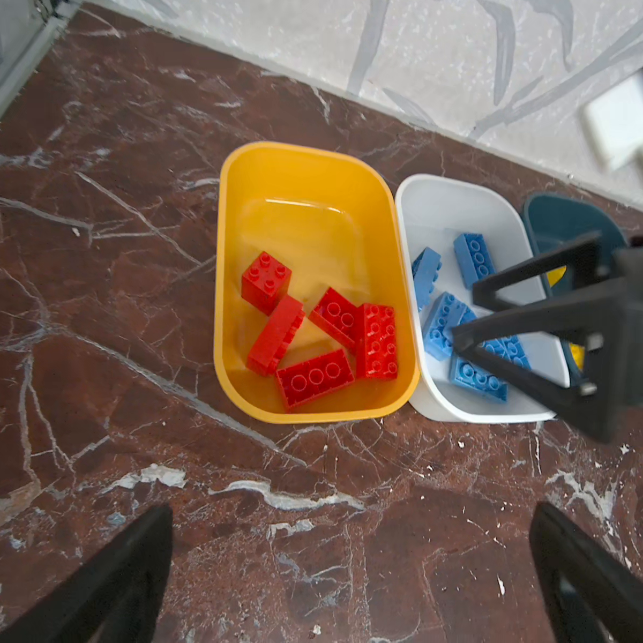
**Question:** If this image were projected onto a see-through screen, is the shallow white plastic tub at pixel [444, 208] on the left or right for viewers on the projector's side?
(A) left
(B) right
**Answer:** B

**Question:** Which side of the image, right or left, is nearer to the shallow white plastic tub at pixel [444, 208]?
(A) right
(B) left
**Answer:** A

